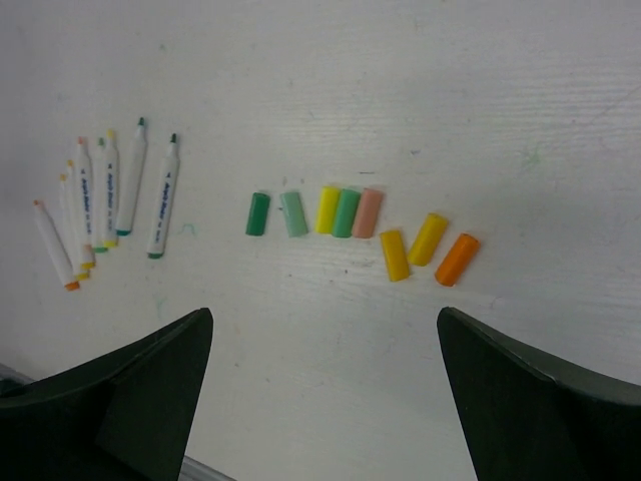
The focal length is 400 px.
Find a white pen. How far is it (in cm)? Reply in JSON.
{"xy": [170, 165], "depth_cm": 32.2}
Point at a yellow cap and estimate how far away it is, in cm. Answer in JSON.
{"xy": [428, 237], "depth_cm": 22.6}
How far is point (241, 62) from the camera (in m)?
0.280
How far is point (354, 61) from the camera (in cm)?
24.0
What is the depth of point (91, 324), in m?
0.433
